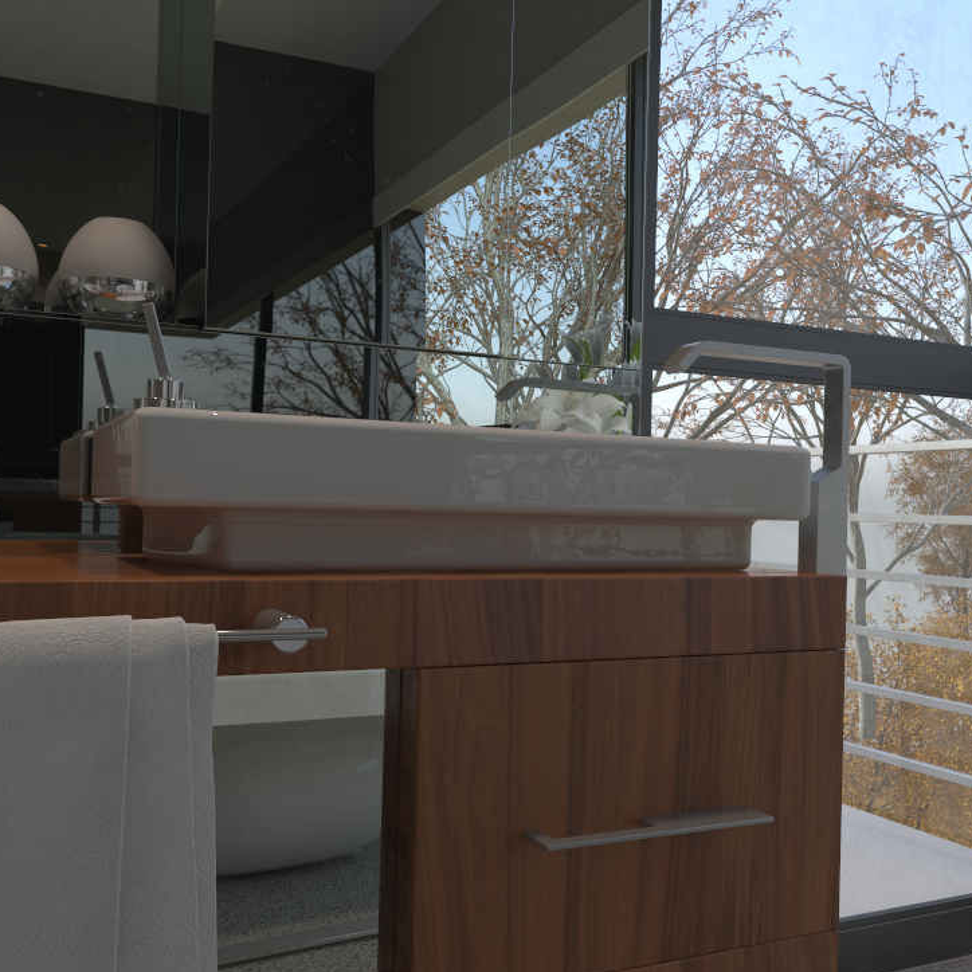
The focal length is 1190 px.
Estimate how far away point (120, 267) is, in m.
1.43
